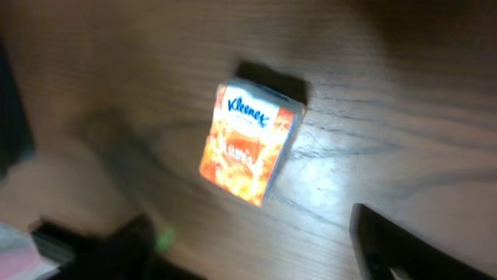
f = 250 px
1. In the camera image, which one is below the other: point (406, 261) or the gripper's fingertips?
Point (406, 261)
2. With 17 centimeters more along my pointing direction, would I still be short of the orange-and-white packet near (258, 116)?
No
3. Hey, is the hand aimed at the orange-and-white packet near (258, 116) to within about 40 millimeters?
Yes
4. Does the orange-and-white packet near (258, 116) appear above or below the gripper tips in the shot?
Above
